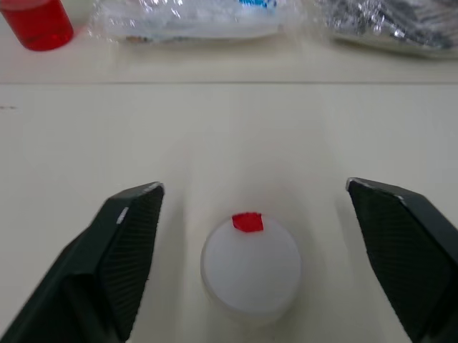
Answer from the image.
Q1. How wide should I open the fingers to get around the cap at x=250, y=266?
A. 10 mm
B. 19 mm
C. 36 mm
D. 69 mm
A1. C

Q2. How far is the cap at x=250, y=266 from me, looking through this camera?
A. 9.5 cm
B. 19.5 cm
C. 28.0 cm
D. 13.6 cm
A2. A

